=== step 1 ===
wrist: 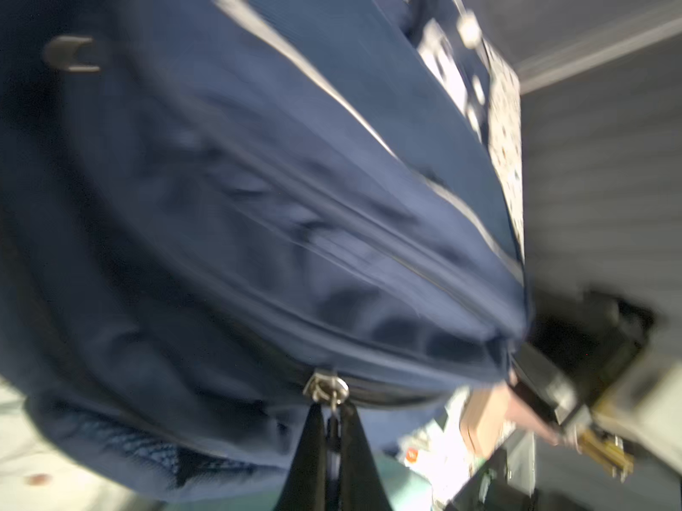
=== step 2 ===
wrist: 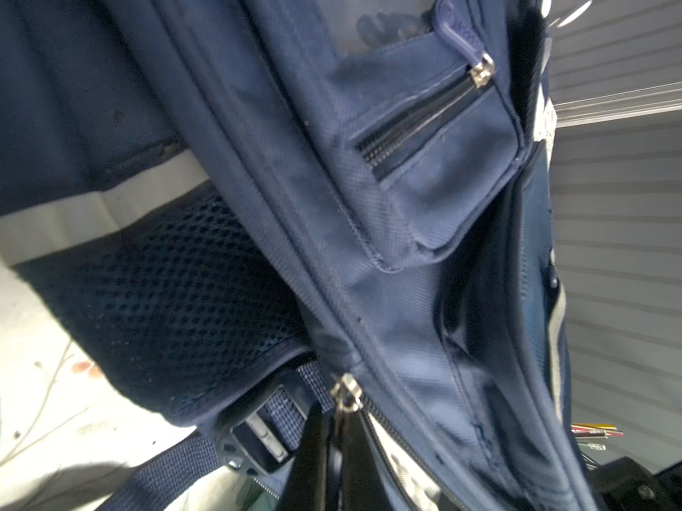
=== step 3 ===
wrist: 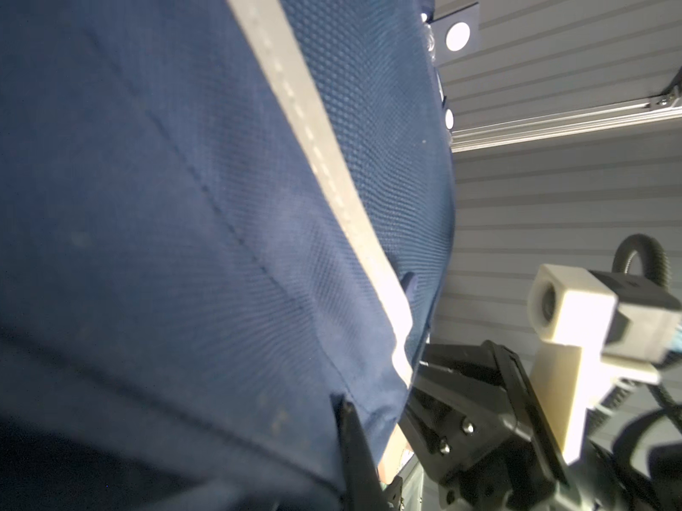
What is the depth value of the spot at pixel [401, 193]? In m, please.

Its depth is about 0.087 meters.

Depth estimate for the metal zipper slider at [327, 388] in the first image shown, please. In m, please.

It's 0.089 meters away.

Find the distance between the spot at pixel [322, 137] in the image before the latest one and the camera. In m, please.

0.066 meters from the camera.

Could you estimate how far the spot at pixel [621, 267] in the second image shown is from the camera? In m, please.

Around 0.636 meters.

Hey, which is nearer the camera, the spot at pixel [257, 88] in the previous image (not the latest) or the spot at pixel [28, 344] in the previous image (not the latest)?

Looks like the spot at pixel [257, 88] in the previous image (not the latest).

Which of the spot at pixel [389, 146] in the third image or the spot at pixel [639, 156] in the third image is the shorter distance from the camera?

The spot at pixel [389, 146] in the third image, I think.

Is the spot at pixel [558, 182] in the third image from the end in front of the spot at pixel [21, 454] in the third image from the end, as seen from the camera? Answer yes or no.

no

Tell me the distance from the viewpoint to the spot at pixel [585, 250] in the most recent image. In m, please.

Its depth is about 0.641 meters.

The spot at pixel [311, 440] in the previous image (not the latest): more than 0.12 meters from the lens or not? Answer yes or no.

no

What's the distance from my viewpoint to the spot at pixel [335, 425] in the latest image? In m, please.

Approximately 0.087 meters.

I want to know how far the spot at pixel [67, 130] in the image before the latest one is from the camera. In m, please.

Close to 0.064 meters.

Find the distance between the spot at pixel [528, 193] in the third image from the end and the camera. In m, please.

That's 0.713 meters.

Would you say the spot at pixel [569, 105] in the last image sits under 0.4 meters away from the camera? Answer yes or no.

no

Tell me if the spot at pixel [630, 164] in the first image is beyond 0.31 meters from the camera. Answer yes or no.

yes

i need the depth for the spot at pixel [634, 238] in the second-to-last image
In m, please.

That's 0.625 meters.

